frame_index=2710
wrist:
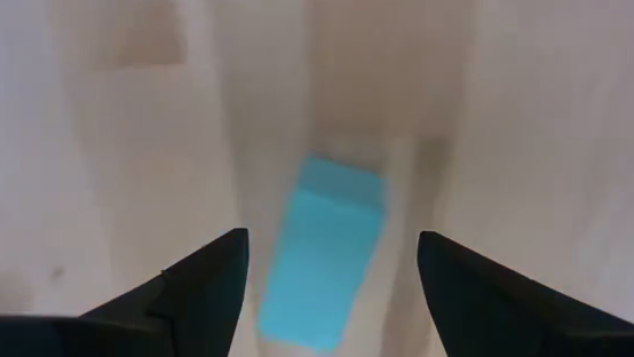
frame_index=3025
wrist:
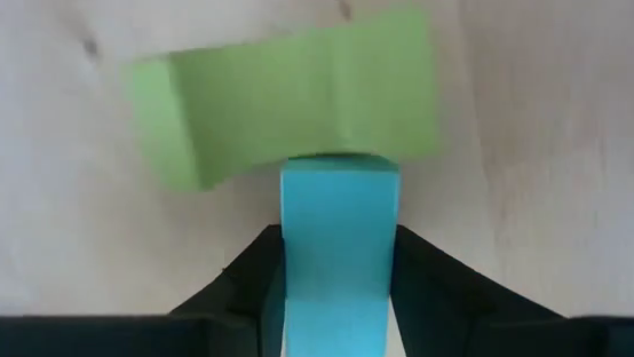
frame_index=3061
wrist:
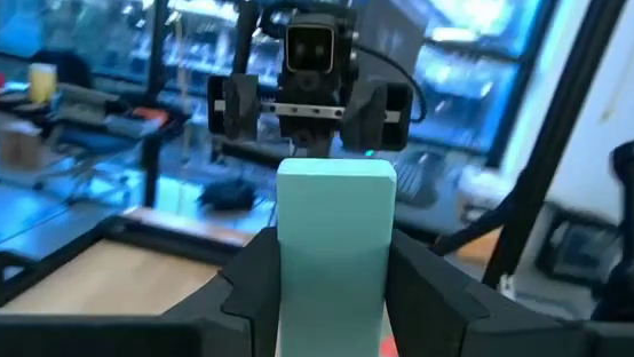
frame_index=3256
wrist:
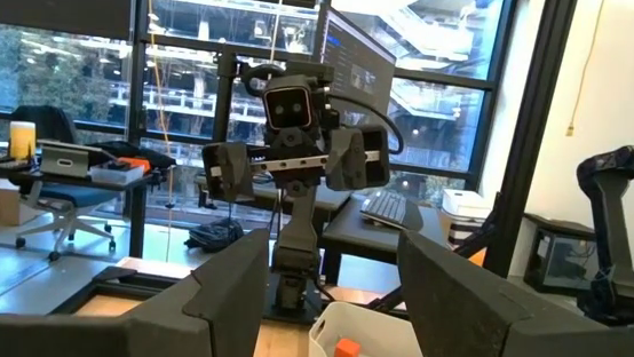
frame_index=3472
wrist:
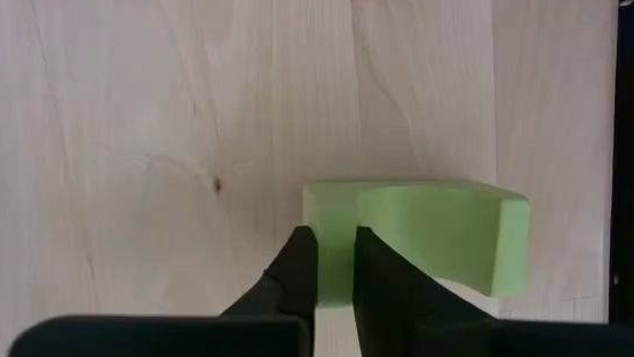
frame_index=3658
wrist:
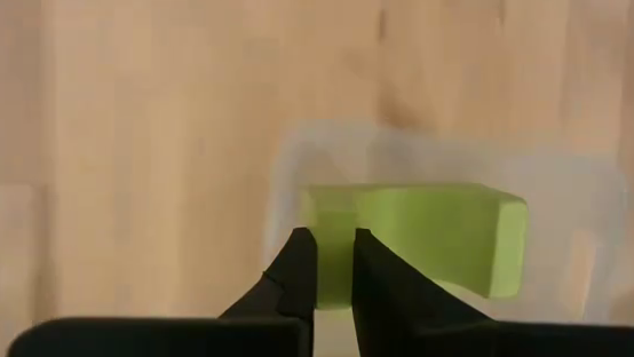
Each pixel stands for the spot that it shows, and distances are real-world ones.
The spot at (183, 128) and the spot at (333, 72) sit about 12.1 cm from each other.
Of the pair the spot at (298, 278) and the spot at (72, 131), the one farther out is the spot at (72, 131).
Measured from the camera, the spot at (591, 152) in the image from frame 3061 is 275.3 cm away.
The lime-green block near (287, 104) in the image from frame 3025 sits 9.1 cm from the camera.
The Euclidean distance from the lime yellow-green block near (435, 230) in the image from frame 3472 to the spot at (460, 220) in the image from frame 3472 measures 0.8 cm.
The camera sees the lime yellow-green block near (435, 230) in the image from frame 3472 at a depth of 12.0 cm.
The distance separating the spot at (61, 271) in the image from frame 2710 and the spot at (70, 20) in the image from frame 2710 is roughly 12.3 cm.
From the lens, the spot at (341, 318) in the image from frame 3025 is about 10.1 cm away.
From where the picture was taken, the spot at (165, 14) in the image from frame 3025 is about 10.1 cm away.
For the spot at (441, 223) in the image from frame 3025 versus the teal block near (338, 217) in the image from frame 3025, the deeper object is the spot at (441, 223) in the image from frame 3025.
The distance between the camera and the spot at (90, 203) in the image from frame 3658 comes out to 27.0 cm.
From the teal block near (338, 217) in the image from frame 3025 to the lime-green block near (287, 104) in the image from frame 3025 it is 3.1 cm.
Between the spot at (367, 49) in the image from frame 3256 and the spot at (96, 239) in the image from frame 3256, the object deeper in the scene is the spot at (96, 239) in the image from frame 3256.
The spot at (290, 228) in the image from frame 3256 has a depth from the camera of 69.0 cm.
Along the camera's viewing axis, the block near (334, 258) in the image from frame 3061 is 9.8 cm out.
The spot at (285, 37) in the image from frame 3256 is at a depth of 334.9 cm.
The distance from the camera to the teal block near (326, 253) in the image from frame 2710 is 12.5 cm.
